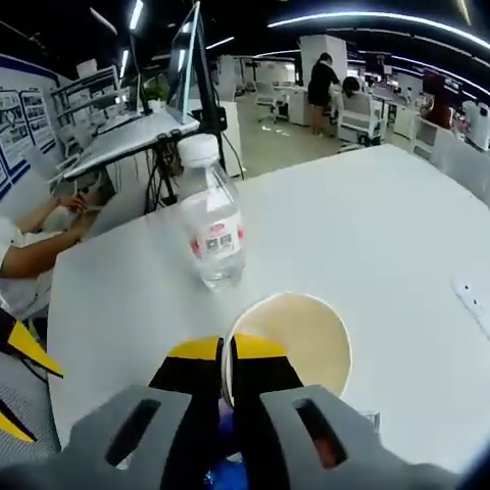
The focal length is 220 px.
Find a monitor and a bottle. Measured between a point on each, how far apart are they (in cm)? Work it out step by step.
Monitor: at (182, 94), depth ≈ 31.1 cm
Bottle: at (208, 208), depth ≈ 17.7 cm
Difference in the image plane ≈ 23.4 cm
Depth difference = 31.1 − 17.7 = 13.4 cm
Total distance = √(difference in the image plane² + depth difference²) = √(23.4² + 13.4²) = 27.0 cm
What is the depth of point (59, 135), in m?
3.090
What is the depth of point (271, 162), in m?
2.351
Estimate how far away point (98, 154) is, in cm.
33.6
